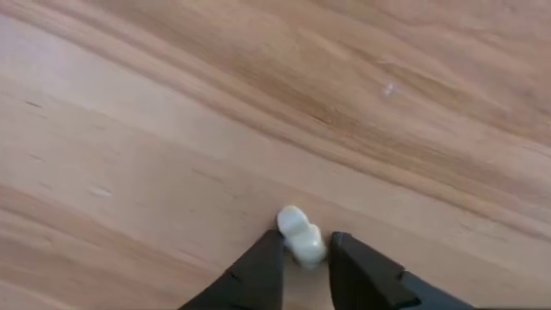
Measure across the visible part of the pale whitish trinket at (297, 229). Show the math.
Real size ~ 2.0 cm
Edge pixels: (283, 209), (319, 261)
Size in the image = sqrt((319 - 283)**2 + (261 - 209)**2) = 63 px
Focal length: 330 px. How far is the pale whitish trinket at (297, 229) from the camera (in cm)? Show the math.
Depth = focal length * real size / size in the image = 330 * 2.0 / 63 = 10.5 cm
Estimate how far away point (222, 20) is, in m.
0.092
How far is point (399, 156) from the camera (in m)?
0.098
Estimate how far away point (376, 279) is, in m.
0.069
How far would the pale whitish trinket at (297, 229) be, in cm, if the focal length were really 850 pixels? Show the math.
Depth = focal length * real size / size in the image = 850 * 2.0 / 63 = 27.0 cm
